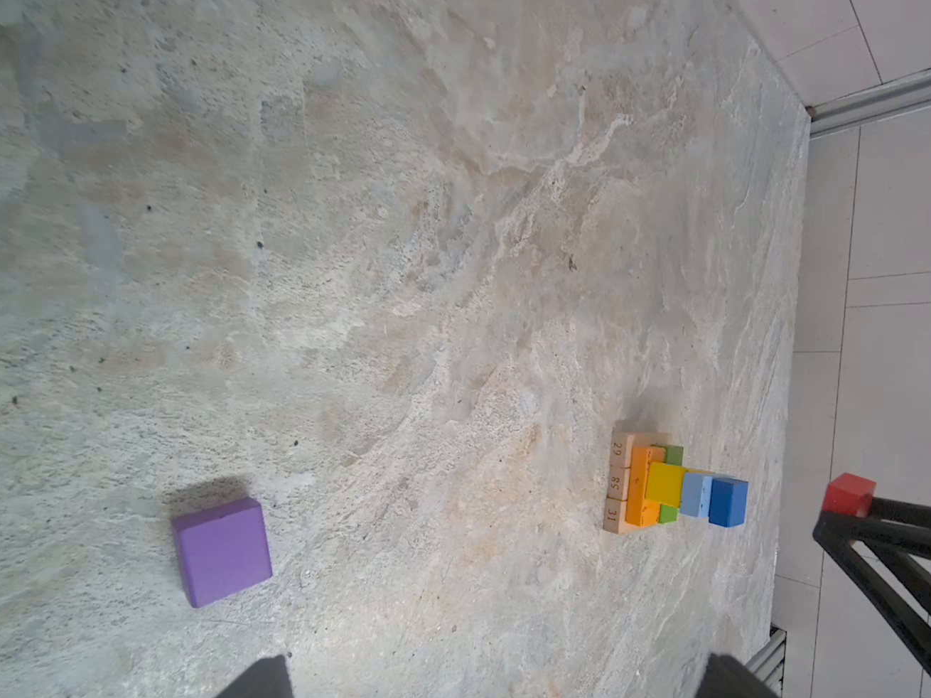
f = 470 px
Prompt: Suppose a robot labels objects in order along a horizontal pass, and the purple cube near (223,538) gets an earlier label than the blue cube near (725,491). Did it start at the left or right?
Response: left

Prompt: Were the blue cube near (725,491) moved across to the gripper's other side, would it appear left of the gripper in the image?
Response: yes

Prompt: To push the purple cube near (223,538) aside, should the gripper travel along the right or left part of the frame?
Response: left

